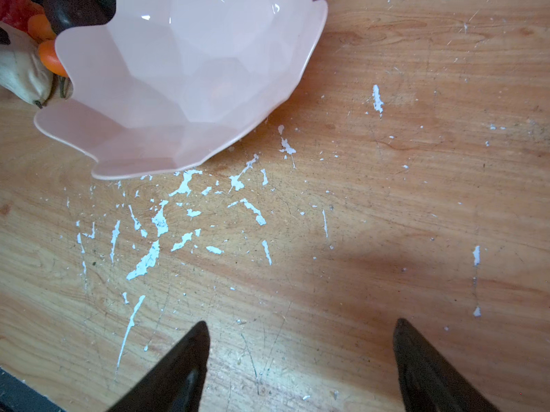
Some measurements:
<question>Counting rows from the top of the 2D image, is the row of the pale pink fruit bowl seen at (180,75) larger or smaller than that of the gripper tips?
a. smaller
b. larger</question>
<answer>a. smaller</answer>
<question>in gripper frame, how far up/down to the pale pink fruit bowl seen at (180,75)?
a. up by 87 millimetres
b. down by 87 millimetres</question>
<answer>a. up by 87 millimetres</answer>
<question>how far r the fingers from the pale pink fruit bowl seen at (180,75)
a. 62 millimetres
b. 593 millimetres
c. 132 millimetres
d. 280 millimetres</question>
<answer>d. 280 millimetres</answer>
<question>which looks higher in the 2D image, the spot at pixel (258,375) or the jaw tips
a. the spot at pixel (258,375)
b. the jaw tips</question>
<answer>b. the jaw tips</answer>
